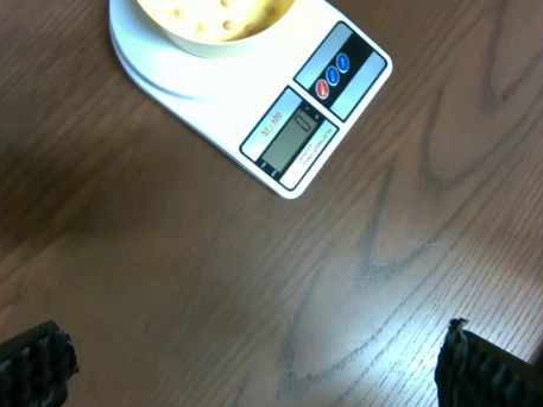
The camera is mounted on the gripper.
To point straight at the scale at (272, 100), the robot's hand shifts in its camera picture up.
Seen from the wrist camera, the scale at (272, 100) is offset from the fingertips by 0.01 m right.
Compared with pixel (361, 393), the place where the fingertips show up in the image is higher.
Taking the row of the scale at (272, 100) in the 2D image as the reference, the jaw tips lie below it.
